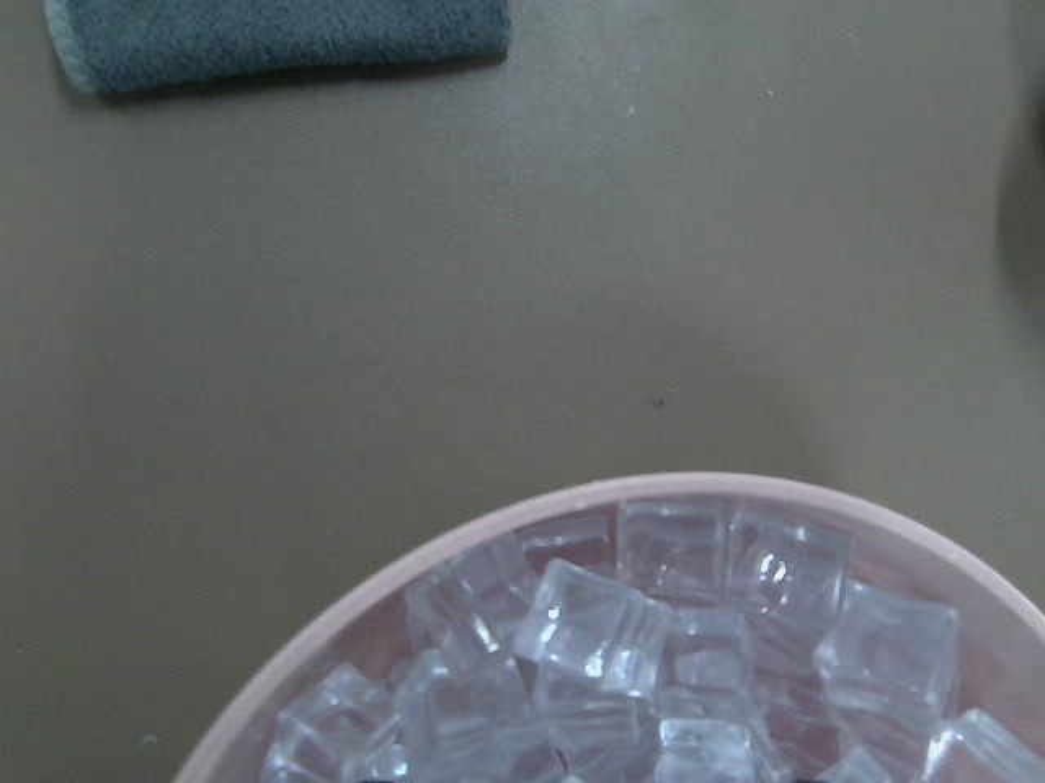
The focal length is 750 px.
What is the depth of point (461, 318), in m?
0.225
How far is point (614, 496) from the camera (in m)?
0.183
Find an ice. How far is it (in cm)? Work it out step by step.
Pixel: (590, 627)
Edge pixels: (532, 604), (658, 655)
Span in the image = sqrt((658 - 532)^2 + (655 - 604)^2) = 136 px
Real span ≈ 3.0 cm
Distance from the camera = focal length * real span / span in the image = 750 * 3.0 / 136 = 16.5 cm
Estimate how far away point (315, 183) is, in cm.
21.8
